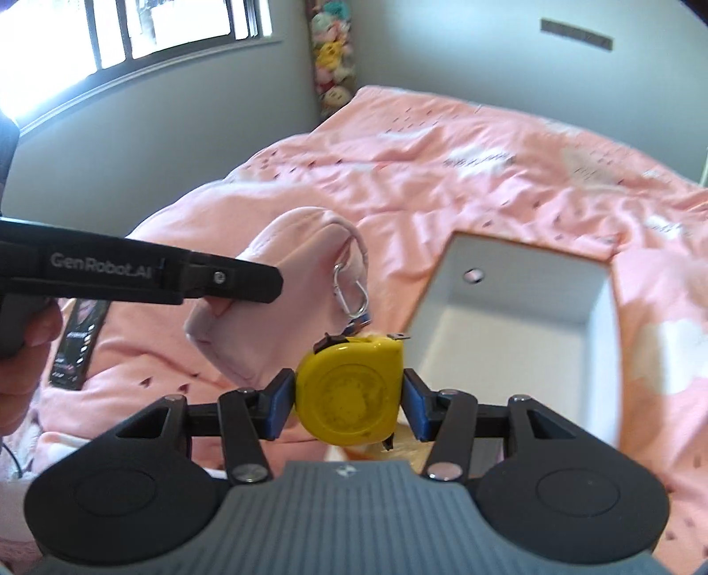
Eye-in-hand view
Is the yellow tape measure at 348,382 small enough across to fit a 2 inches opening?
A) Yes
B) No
A) Yes
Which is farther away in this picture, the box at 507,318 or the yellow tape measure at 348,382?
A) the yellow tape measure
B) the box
B) the box
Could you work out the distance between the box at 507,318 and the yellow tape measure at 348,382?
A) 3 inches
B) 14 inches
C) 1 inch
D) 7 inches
B) 14 inches
